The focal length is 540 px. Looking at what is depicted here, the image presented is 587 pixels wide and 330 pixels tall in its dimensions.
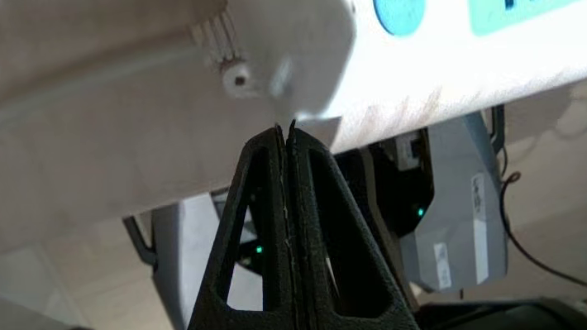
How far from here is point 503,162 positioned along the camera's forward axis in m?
1.119

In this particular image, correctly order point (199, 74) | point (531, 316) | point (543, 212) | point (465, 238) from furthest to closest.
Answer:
1. point (543, 212)
2. point (465, 238)
3. point (531, 316)
4. point (199, 74)

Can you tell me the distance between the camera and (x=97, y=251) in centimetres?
100.3

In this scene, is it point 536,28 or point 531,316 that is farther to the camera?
point 531,316

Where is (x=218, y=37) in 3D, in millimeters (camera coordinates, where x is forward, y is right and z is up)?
(145, -21, 35)

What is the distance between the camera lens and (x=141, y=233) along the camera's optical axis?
2.563 ft

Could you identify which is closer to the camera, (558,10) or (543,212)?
(558,10)

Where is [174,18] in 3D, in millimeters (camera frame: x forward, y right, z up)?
(145, -33, 40)

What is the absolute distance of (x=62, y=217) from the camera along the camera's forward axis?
164 mm

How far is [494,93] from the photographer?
15.0 centimetres

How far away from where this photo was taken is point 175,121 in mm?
157

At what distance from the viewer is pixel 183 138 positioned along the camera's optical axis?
16.1 centimetres

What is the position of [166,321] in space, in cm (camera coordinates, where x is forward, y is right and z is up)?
(111.5, -27.3, -33.4)

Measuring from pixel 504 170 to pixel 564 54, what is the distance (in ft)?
3.383

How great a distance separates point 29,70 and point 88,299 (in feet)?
3.324

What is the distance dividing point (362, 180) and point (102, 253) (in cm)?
54.2

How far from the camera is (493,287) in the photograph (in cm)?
127.3

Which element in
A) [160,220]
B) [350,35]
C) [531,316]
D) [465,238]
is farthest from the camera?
[465,238]

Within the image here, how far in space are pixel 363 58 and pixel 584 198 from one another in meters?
1.256

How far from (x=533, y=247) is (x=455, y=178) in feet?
1.826

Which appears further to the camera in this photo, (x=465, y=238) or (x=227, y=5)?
(x=465, y=238)

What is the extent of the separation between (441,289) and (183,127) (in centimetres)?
83.6

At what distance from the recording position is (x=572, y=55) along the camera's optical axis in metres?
0.151
